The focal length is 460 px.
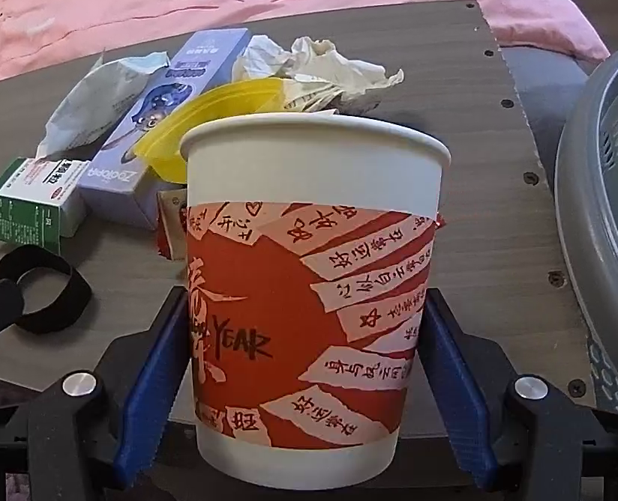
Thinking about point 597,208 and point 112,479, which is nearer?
point 112,479

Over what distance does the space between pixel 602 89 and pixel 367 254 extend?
0.178 meters

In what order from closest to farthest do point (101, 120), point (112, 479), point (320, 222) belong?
point (112, 479), point (320, 222), point (101, 120)

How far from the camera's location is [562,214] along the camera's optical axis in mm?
173

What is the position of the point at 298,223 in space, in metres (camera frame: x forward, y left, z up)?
(0.089, 0.002, 0.005)

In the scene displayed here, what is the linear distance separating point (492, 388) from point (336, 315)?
34 millimetres

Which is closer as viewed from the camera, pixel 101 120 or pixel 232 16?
pixel 101 120

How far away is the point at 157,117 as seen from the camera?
23.9cm

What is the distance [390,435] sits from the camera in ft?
0.341

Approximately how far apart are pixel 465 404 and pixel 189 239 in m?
0.070

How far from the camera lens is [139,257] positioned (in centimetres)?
22.6

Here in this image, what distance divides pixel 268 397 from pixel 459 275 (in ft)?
0.392

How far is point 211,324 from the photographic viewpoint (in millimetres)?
97

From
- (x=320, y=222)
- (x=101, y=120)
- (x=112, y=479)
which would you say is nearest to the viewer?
(x=112, y=479)

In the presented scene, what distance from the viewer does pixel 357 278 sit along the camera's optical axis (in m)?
0.091

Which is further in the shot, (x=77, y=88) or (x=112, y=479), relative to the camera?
(x=77, y=88)

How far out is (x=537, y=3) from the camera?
0.460 meters

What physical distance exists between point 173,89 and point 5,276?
150 millimetres

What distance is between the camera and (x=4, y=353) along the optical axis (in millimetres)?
206

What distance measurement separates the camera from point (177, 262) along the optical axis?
0.219 m

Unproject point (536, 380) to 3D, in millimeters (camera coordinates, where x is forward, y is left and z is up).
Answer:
(79, -44, -27)

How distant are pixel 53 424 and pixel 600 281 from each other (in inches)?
6.63

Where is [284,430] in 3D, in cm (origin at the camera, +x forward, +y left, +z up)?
(9.2, 0.5, -3.8)
